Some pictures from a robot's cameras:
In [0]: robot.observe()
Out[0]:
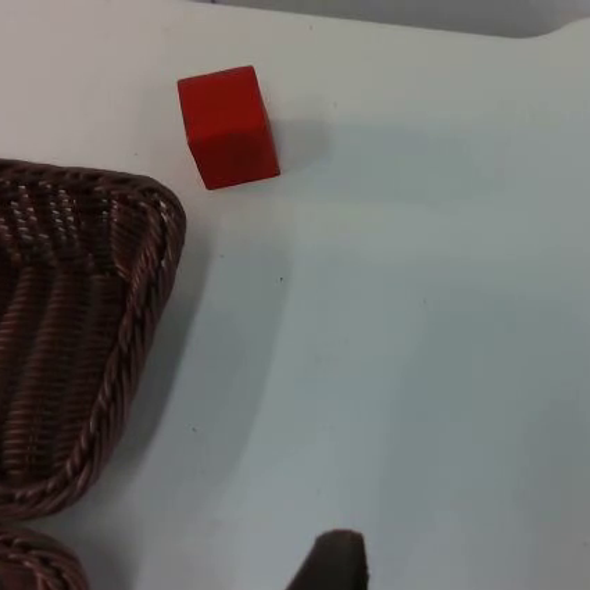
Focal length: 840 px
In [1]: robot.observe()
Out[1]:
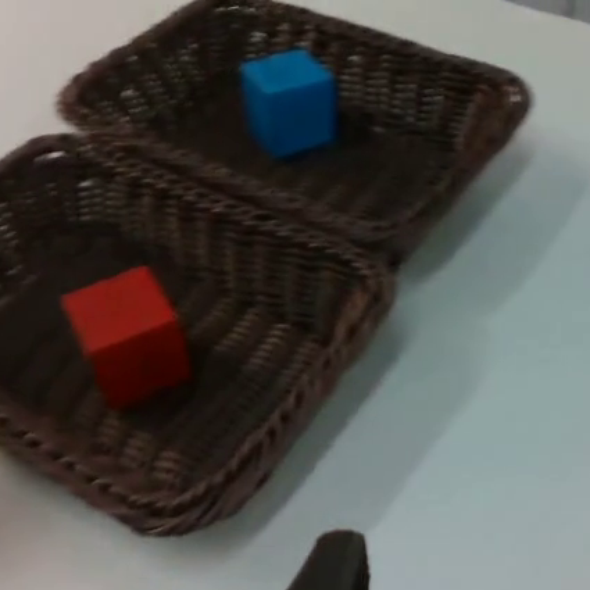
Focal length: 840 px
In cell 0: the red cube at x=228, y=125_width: 5.0 centimetres.
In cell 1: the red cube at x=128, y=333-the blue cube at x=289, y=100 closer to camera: The red cube.
